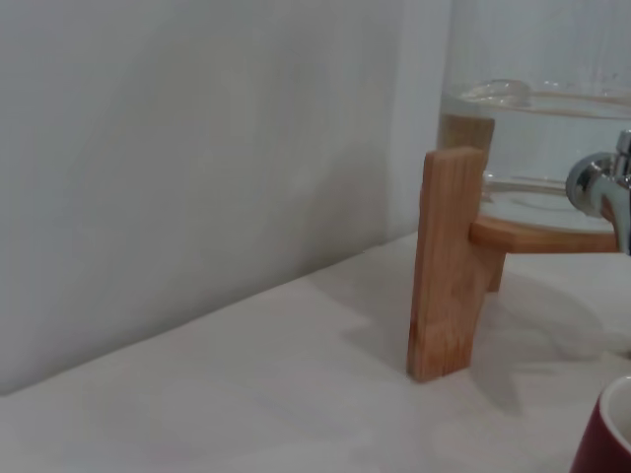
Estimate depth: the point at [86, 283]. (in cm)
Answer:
I'd estimate 37.9 cm.
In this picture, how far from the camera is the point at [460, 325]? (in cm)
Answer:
I'd estimate 36.6 cm.
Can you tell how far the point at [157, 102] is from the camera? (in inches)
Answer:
I'd say 14.7 in.
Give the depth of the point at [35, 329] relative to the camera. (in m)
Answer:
Looks like 0.366 m.
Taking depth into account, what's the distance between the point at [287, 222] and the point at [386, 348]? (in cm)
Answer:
It comes to 13.6 cm.
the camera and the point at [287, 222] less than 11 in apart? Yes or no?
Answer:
No.
